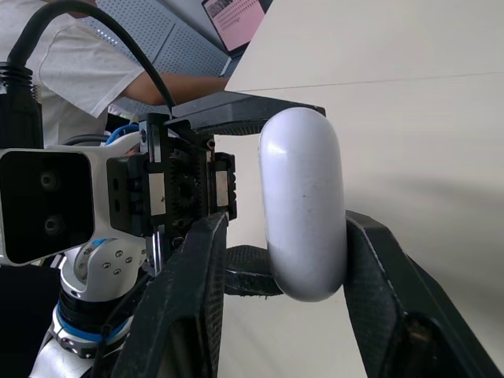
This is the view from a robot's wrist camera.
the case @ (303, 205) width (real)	21 mm
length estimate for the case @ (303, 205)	52 mm
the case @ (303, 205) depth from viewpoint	75 mm
